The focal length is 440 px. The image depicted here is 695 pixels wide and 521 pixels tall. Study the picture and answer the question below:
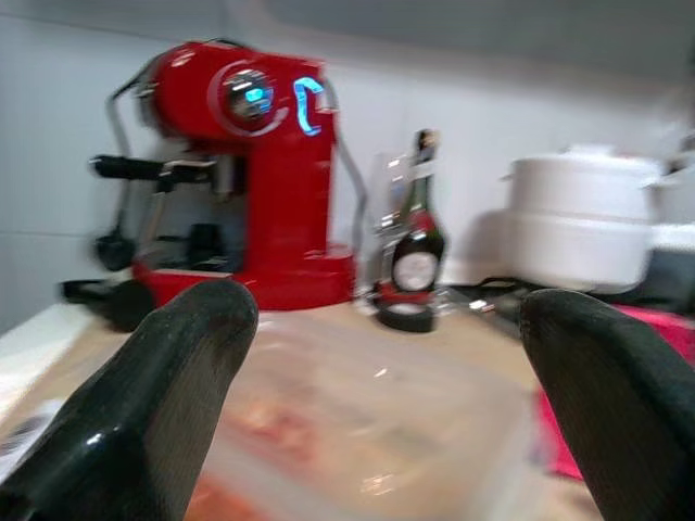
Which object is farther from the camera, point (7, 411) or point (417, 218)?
point (417, 218)

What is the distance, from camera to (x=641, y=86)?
0.860 m

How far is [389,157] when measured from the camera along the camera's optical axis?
1.965 ft

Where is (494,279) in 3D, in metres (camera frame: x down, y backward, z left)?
(0.027, -0.659, -0.214)

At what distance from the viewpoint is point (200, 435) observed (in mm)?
75

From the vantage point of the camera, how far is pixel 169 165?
502 mm

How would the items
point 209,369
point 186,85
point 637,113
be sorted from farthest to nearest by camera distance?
point 637,113, point 186,85, point 209,369

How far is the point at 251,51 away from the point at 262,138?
90mm

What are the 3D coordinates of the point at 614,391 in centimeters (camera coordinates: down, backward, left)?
(2.0, -6.8, -4.1)

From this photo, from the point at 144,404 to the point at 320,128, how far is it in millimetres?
480

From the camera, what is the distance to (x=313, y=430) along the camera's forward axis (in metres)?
0.253

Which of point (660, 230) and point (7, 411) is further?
point (660, 230)

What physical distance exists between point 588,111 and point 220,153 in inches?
28.10

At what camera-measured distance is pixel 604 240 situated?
569 millimetres

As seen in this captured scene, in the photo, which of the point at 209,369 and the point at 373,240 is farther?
the point at 373,240

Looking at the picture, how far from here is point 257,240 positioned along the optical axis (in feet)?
1.650

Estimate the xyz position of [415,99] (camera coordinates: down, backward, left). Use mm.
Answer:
(-277, -749, -109)

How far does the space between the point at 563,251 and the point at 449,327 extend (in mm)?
198

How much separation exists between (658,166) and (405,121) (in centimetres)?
37.4

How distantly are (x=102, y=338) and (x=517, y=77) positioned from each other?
0.782 meters

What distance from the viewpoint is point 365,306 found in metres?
0.572

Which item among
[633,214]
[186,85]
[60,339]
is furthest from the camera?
[633,214]

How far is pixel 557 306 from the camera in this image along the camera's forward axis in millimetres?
88
